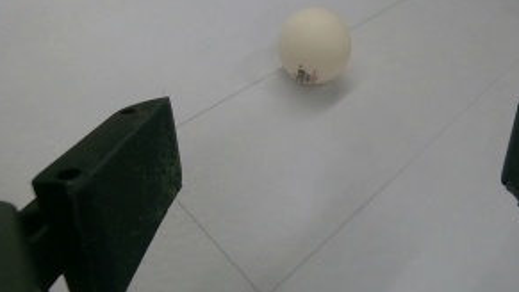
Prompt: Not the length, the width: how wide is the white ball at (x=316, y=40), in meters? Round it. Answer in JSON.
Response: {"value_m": 0.04}

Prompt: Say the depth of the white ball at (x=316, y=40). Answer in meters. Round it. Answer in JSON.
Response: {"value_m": 0.19}

